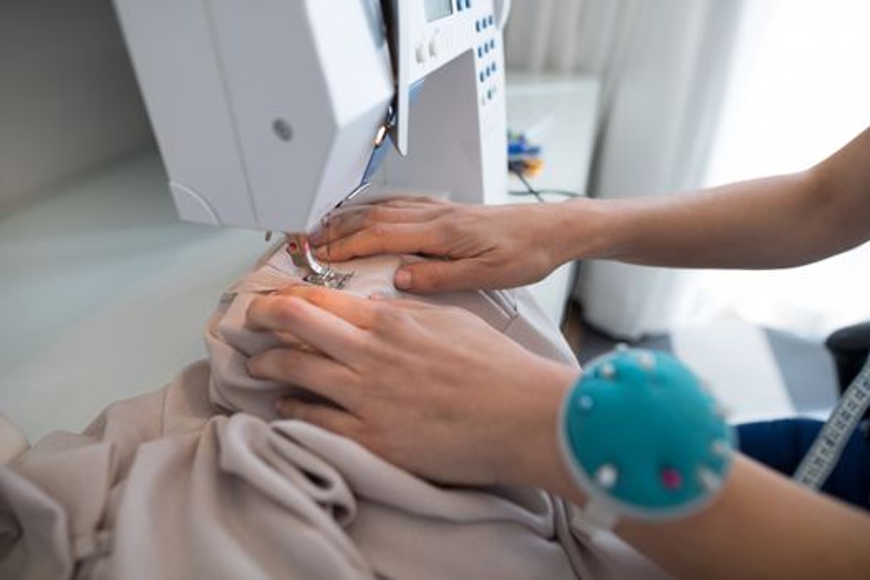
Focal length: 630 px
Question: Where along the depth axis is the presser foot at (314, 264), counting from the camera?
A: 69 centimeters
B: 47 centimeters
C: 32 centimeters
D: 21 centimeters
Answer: C

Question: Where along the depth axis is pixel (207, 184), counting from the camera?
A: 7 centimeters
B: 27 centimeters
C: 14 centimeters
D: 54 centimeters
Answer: B

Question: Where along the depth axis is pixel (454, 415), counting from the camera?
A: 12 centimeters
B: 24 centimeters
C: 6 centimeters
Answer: B

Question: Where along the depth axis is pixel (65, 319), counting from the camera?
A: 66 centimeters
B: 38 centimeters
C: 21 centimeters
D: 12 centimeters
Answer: B

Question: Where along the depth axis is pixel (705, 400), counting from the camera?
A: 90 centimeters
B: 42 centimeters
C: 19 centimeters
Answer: C

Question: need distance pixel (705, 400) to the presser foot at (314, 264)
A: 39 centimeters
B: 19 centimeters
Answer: B

